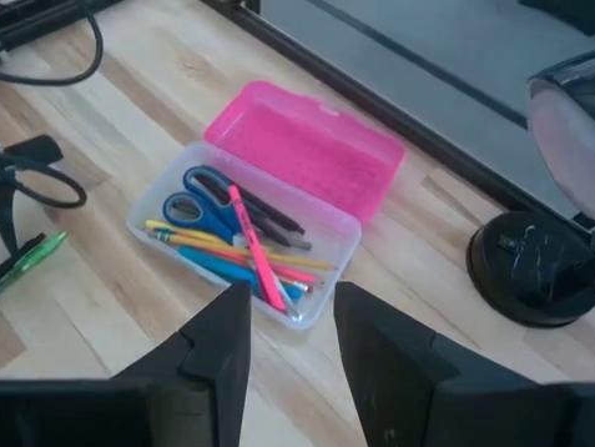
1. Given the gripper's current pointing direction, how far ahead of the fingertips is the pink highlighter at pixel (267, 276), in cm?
Around 25.6 cm.
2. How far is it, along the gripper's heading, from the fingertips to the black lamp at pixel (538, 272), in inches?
Around 10.8 in.
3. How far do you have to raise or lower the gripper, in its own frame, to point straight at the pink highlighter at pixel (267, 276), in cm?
Down: 12.7 cm.
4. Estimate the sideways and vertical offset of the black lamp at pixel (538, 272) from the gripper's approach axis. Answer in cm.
Right: 27.8 cm / down: 13.2 cm.
